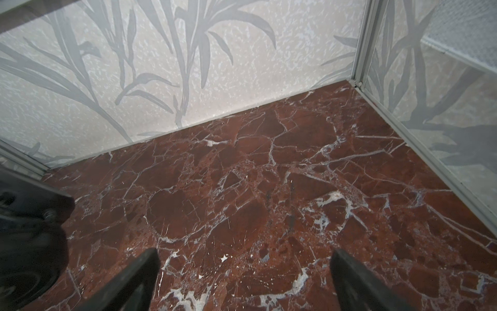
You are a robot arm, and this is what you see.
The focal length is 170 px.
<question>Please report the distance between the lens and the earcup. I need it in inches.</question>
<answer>7.2 inches</answer>
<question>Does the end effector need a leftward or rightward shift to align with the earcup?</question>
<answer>left</answer>
